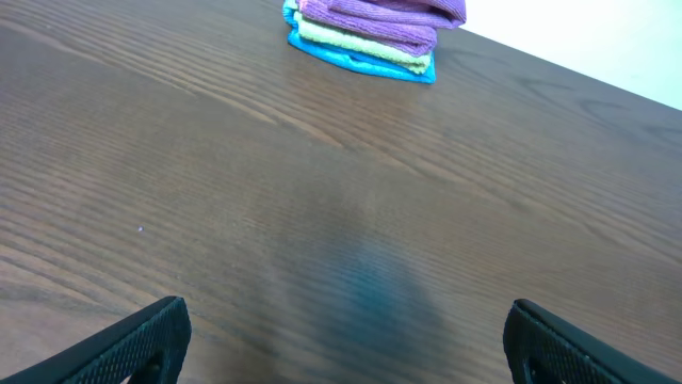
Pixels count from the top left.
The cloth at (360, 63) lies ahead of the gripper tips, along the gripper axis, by 0.335 metres.
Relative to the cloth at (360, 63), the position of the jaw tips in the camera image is lower.
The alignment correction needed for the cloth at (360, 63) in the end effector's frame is 0.019 metres to the right and 0.032 metres up.
